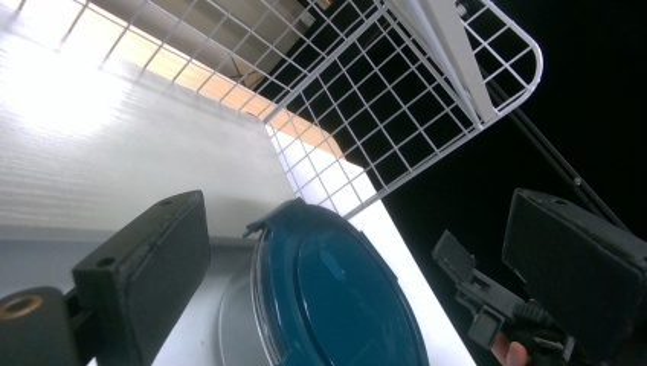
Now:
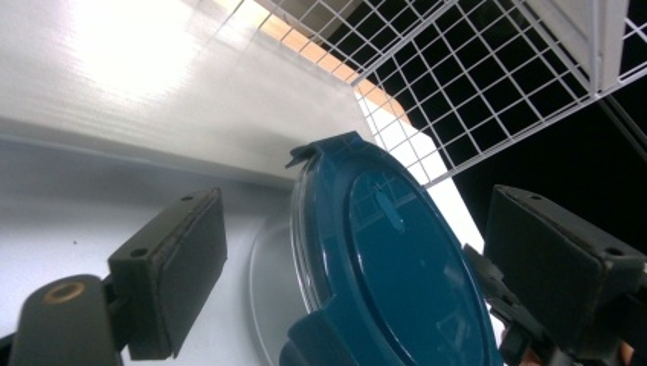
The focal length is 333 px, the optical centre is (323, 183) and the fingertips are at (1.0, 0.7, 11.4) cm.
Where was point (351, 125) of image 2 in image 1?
[271, 167]
